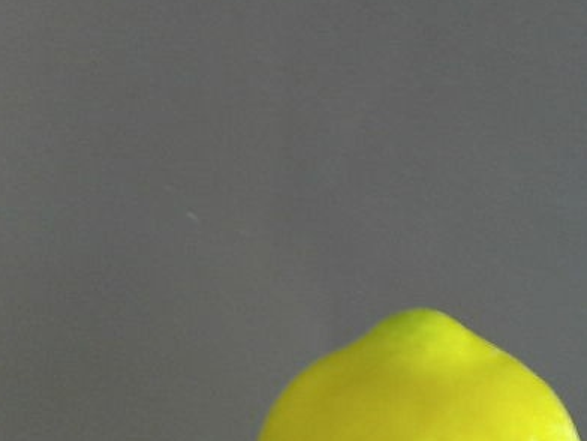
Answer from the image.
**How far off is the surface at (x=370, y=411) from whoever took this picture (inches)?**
5.2 inches

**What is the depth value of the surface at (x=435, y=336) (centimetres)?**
15.4 centimetres

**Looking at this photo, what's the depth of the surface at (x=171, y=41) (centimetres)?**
20.8 centimetres

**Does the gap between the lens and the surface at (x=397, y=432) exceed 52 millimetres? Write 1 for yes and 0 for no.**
1

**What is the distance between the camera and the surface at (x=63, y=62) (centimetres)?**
21.8 centimetres

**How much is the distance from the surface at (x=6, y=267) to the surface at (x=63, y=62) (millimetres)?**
66 millimetres

